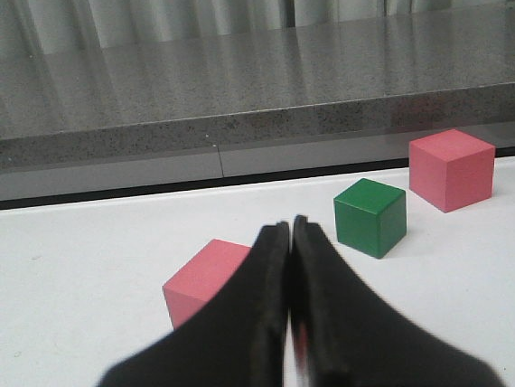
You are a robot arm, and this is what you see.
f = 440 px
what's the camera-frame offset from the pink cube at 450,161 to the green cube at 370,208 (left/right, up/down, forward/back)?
Left by 0.085 m; down by 0.040 m; back by 0.042 m.

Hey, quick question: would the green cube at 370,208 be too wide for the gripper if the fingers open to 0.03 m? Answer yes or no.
Yes.

